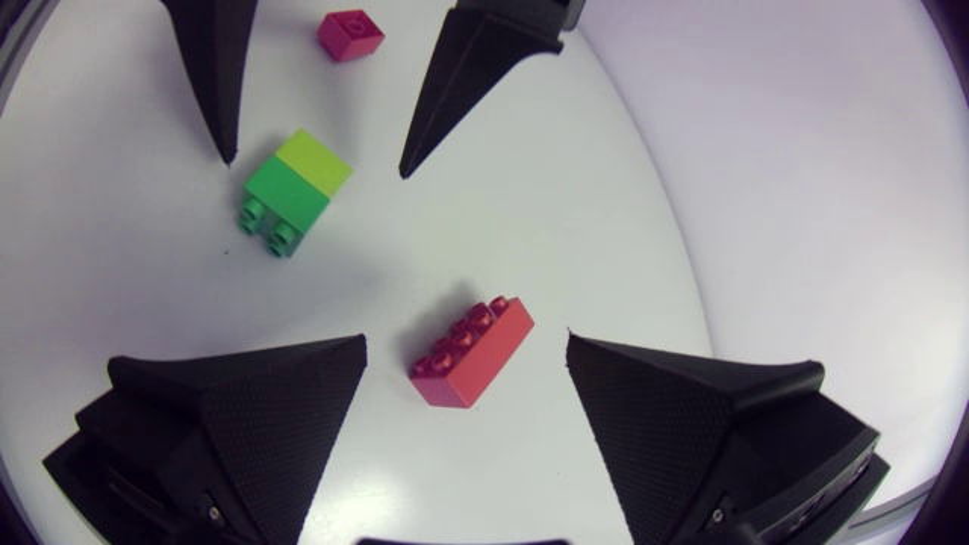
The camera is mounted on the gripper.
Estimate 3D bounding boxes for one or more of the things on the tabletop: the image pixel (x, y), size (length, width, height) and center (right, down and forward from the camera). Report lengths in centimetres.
- green toy brick: [280, 206]; [3.2, 2.5, 3.1]; [-8.5, -2.2, 12.0] cm
- red toy brick: [462, 364]; [6.2, 2.8, 3.1]; [-1.0, 3.8, 16.9] cm

